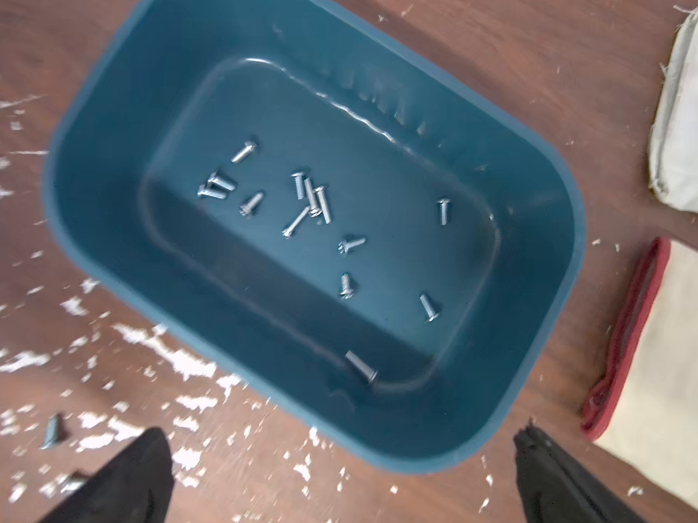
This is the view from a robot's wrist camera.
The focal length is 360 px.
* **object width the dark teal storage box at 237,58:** 16.5 centimeters
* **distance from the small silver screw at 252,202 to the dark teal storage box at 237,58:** 8.9 centimeters
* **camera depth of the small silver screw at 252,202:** 23.0 centimeters
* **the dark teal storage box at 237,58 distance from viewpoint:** 23.6 centimeters
